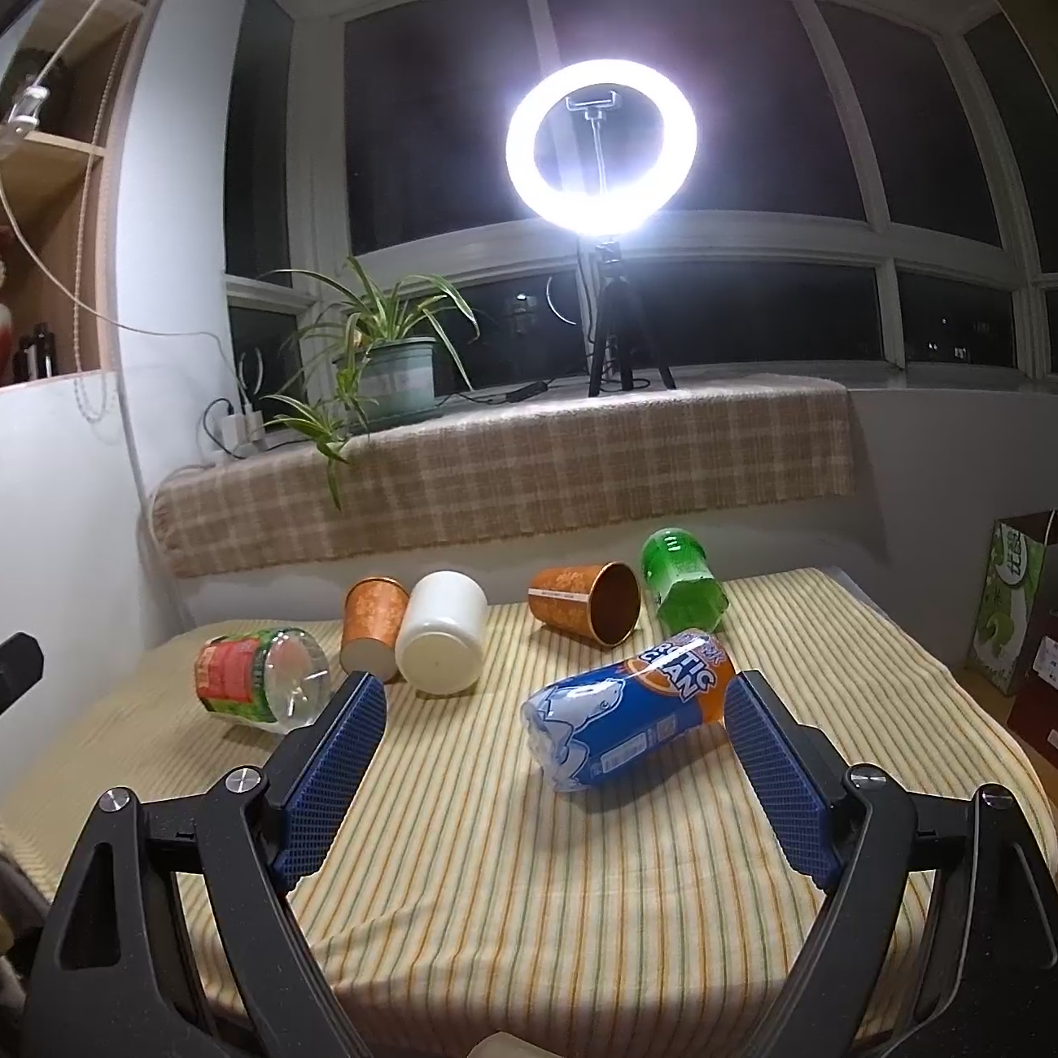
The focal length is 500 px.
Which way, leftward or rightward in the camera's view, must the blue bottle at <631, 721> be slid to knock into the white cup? leftward
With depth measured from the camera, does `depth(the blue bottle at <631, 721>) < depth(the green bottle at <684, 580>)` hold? yes
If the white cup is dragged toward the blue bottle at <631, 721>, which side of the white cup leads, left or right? right
